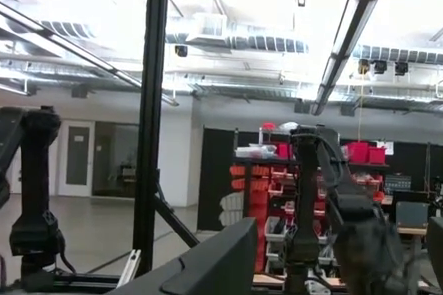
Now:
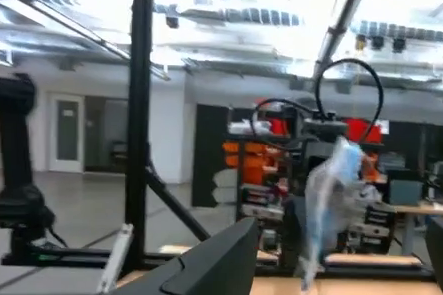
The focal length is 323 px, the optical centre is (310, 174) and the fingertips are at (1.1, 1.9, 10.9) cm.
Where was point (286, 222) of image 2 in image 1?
[290, 243]
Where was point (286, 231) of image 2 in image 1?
[291, 254]
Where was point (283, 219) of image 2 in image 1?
[287, 240]
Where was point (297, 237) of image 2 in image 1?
[302, 259]
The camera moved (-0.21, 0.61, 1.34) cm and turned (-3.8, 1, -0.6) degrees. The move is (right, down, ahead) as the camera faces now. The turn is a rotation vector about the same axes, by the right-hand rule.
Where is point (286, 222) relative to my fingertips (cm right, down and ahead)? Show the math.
In image 1: (290, 243)
Lens distortion: small
Without the rotation = (290, 243) rotated by (3.8, -1, 0.6) degrees = (284, 221)
Parallax in x = 284 - 286 = -2 px, too small to triangulate
Estimated depth ≈ 36.2 cm
Right of the camera = (x - centre x) × depth / focal length = (286 - 310) × 36.2 / 323 = -2.7 cm
Down from the camera = (y - centre y) × depth / focal length = (222 - 174) × 36.2 / 323 = 5.4 cm
From the fingertips = (right, down, depth) - fingertips = (-2.7, 5.4, 36.2) - (1.1, 1.9, 10.9) = (-3.8, 3.5, 25.3) cm
Between the fingers? no
